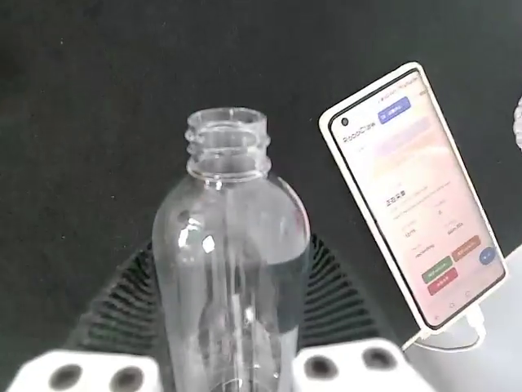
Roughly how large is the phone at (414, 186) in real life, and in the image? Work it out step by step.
Actual size ≈ 15.5 cm
Endpoints: (365, 87), (473, 303)
Size in the image = √((473 − 365)² + (303 − 87)²) = 241 px
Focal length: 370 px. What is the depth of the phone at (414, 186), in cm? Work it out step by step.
Distance = focal length × actual size ÷ size in the image = 370 × 15.5 ÷ 241 = 23.8 cm
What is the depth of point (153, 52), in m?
0.190
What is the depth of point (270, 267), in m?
0.103
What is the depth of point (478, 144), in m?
0.236
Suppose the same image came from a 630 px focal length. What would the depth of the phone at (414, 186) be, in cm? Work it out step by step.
Distance = focal length × actual size ÷ size in the image = 630 × 15.5 ÷ 241 = 40.5 cm
